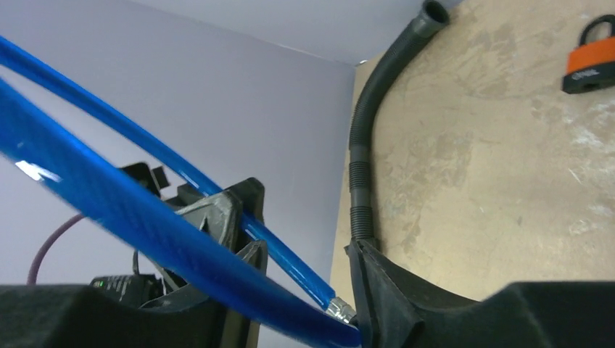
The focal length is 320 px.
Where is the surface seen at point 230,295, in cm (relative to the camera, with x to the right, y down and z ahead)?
(-2.1, 2.9, 7.9)

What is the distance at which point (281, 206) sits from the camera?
78.4cm

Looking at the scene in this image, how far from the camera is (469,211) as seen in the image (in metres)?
0.43

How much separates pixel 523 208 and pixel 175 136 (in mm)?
660

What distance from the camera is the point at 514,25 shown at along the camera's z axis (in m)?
0.40

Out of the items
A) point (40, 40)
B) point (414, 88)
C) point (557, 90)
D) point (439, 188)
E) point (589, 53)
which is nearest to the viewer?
point (589, 53)

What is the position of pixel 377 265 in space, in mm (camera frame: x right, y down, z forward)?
(21, 28, 102)

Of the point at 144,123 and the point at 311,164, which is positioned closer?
the point at 144,123

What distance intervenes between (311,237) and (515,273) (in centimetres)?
51.1

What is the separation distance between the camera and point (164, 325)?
48mm

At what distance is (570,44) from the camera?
1.102 ft

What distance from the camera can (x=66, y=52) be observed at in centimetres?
63.2

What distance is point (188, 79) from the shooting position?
70.9cm

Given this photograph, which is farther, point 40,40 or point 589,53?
point 40,40

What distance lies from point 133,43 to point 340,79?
0.49 m

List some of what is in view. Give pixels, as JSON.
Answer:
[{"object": "metal ferrule", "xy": [338, 310]}]

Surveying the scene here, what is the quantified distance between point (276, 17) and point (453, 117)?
1.371 ft

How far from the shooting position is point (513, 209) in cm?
37.3
